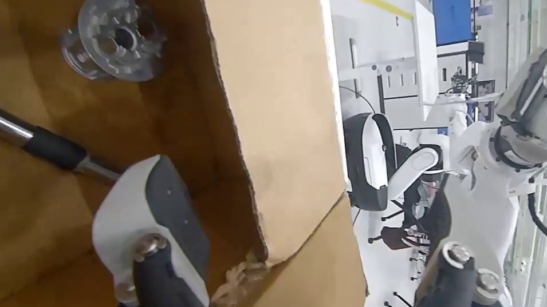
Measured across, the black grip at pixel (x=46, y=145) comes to 2.0 cm.
